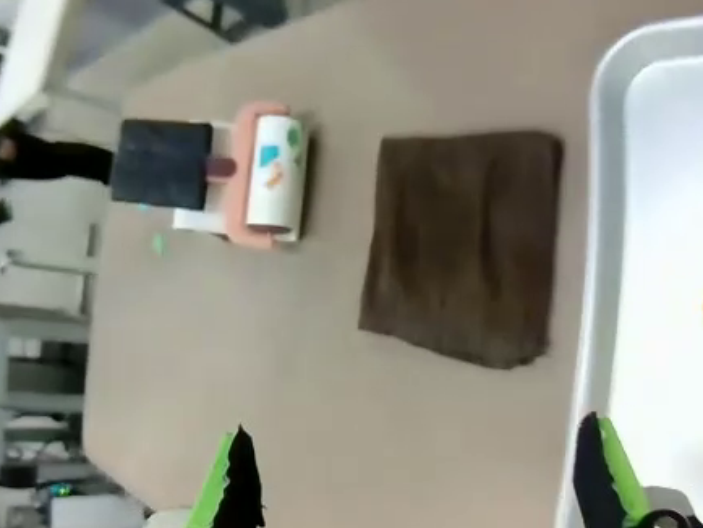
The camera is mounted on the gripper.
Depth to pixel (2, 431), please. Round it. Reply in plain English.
The range from the camera to pixel (2, 431) is 68 inches.
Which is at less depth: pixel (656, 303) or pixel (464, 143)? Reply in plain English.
The nearer to the camera, of pixel (656, 303) and pixel (464, 143), is pixel (656, 303).
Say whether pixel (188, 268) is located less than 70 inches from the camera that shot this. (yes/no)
Yes.
